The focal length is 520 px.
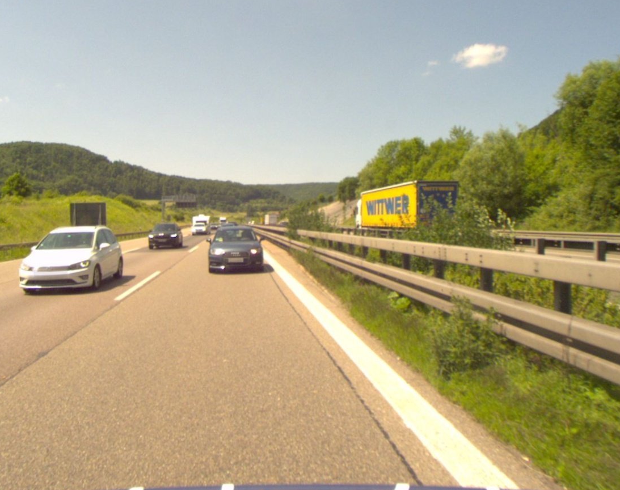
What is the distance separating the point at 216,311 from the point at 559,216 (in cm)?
3857

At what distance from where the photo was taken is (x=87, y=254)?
11801 millimetres

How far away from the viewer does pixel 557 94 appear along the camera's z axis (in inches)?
2019

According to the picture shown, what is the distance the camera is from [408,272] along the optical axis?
960 centimetres

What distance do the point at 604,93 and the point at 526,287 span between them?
43.1 m

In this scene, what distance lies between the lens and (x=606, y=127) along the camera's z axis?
38.8m

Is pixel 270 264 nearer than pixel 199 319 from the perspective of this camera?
No

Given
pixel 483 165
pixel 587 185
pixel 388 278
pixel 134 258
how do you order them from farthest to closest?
1. pixel 483 165
2. pixel 587 185
3. pixel 134 258
4. pixel 388 278

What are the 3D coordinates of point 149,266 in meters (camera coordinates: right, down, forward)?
(-6.33, 0.83, 19.15)

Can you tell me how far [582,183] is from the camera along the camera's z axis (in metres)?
44.8

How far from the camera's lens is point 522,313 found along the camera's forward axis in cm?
634

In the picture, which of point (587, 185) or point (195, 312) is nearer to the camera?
point (195, 312)

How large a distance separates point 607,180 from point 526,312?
3554 cm

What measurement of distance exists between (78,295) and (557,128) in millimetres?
54215

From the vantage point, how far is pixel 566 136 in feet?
173

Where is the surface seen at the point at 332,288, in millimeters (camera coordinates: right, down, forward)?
(345, 899, 11005)

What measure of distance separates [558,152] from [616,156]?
51.0ft

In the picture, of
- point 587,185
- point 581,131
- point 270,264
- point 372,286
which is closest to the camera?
point 372,286

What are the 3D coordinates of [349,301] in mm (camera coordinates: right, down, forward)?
(582, 1002, 9574)

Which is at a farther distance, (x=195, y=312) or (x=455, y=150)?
(x=455, y=150)

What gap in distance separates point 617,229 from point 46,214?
4464 cm

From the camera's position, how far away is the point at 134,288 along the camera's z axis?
12.9m

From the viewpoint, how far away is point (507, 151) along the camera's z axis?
4817 centimetres
